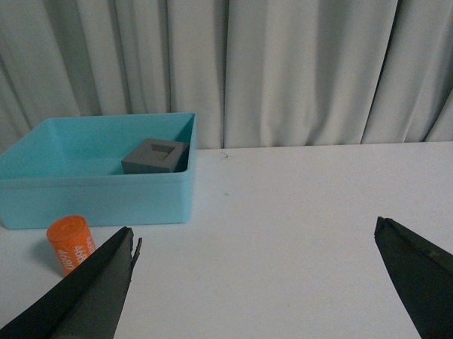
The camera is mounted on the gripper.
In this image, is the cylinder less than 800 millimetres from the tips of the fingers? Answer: Yep.
